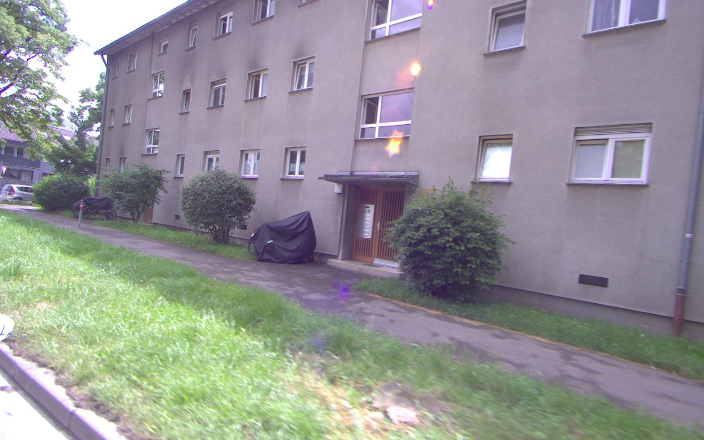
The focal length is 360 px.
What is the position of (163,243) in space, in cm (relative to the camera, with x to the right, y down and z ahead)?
(-580, 40, 1104)

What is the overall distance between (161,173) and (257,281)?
1128 cm

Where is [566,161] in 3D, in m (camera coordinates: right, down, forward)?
(4.15, -1.29, 7.06)

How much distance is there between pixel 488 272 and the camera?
629 centimetres

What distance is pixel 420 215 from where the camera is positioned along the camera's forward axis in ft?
21.0

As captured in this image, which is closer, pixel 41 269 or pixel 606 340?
pixel 606 340

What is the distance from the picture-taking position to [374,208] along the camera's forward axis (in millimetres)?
10183

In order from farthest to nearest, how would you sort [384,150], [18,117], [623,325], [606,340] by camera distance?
1. [18,117]
2. [384,150]
3. [623,325]
4. [606,340]

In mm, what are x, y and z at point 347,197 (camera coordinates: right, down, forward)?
(-184, -879, 10357)

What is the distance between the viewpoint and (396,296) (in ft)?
21.9

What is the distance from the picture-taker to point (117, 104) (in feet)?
67.8

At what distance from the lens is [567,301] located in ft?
22.9

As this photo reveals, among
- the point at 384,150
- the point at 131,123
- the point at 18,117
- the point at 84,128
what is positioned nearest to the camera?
the point at 384,150

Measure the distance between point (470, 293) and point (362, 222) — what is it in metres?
4.77

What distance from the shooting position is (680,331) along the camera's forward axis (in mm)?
5834

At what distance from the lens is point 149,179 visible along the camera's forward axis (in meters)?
14.7

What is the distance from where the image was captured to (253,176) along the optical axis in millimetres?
13168

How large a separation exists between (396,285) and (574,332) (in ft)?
10.2

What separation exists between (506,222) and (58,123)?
2607cm

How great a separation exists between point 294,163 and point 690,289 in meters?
10.6

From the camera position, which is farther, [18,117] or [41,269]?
[18,117]

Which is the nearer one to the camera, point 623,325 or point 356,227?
point 623,325

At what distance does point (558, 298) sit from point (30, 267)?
908cm
